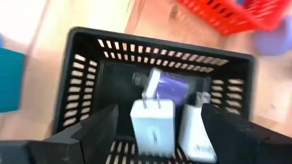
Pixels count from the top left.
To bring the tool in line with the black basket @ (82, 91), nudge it left.
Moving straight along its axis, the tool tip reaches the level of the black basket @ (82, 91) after 3.0 centimeters.
